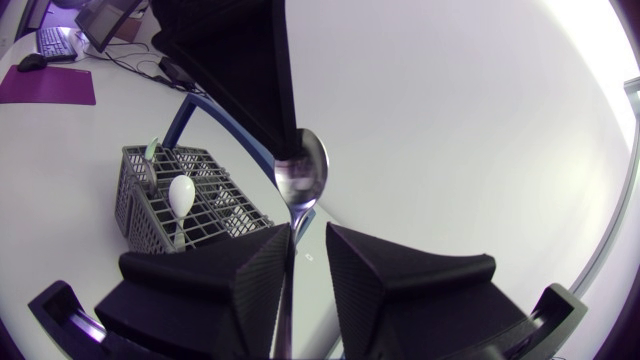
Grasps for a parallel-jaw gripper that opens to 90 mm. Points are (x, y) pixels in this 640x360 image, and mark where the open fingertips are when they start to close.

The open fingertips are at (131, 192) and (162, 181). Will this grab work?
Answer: Yes

